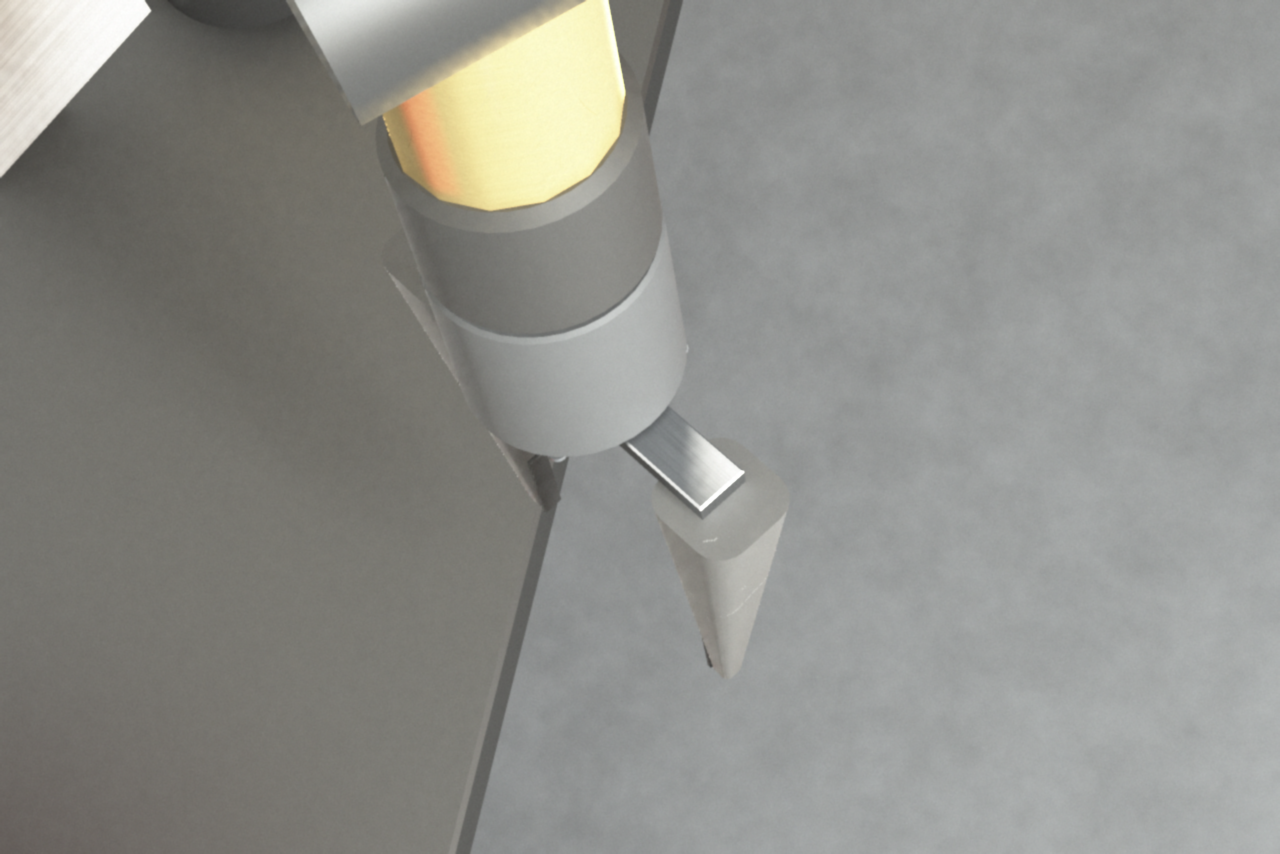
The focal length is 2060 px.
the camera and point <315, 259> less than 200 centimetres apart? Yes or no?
Yes.
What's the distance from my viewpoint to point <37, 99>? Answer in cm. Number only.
82.4
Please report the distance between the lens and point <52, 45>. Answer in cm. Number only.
81.1
